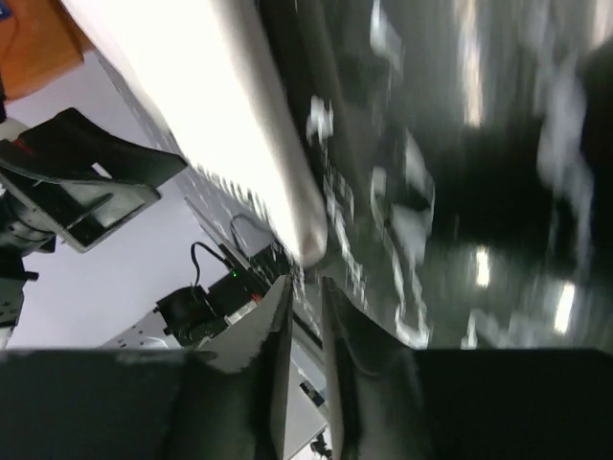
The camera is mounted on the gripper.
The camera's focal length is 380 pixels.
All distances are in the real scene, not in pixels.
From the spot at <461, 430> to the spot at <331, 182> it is 0.121 metres.
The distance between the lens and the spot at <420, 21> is 0.070 metres.
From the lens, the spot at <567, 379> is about 0.032 metres away.
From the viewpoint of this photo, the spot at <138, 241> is 0.830 metres away.
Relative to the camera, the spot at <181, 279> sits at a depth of 0.934 metres.
